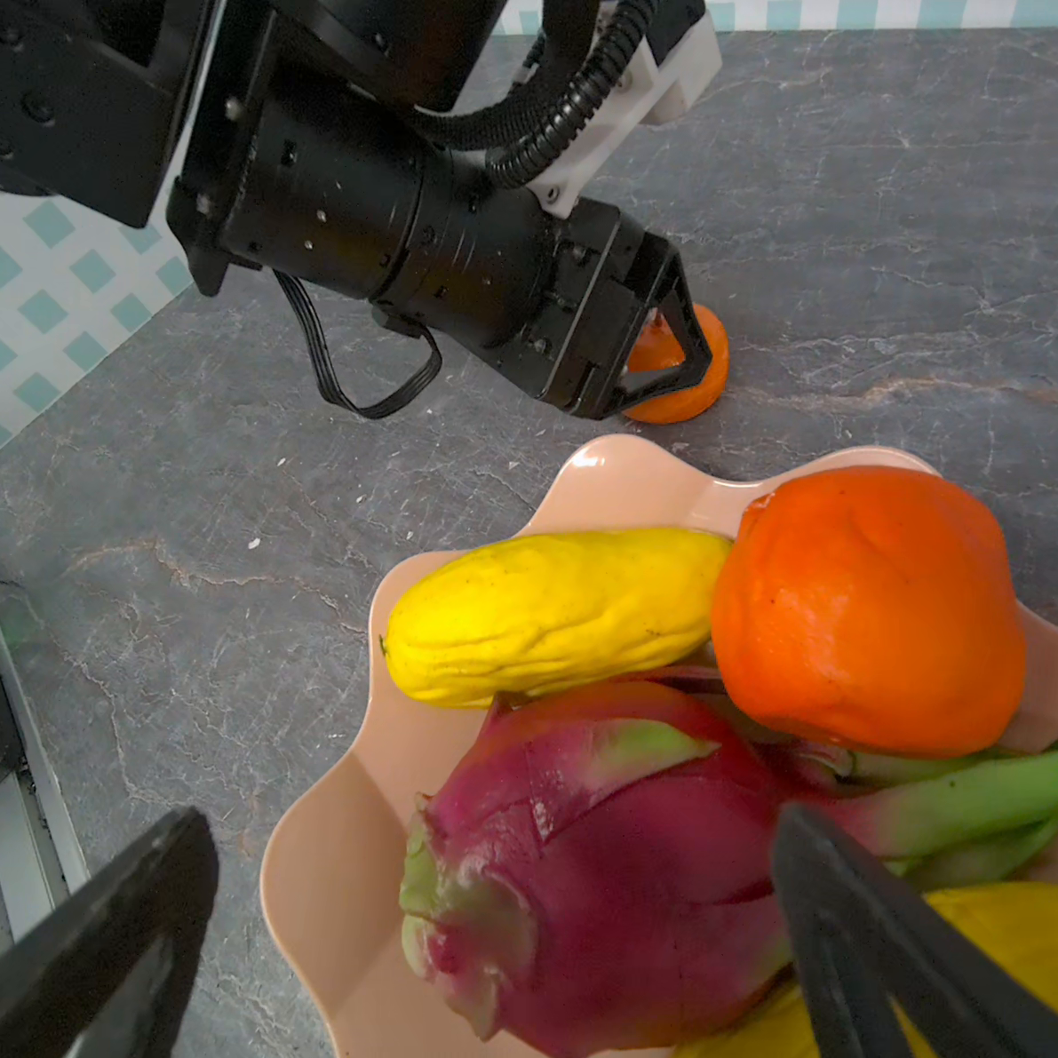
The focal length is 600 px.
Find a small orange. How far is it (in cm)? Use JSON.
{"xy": [866, 631], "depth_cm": 13.9}
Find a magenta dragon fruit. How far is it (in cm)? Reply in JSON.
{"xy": [593, 926], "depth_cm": 13.7}
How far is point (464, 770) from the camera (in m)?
0.17
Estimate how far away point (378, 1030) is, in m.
0.17
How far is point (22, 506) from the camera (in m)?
0.48
